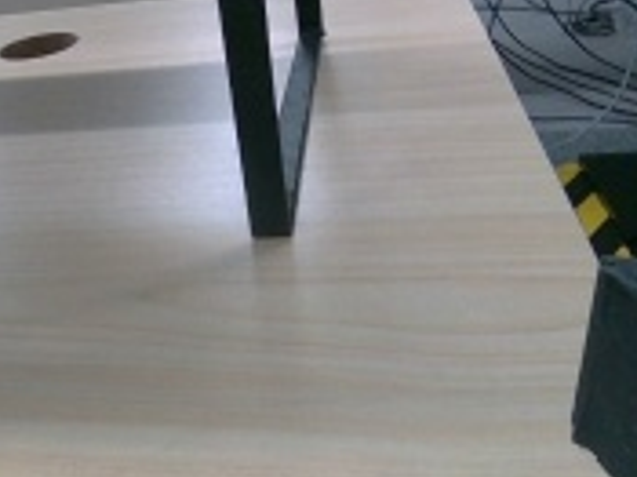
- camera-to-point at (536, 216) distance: 31.5 cm
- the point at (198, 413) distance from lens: 23.0 cm
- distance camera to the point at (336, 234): 31.0 cm
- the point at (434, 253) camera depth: 29.9 cm
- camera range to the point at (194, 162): 37.5 cm
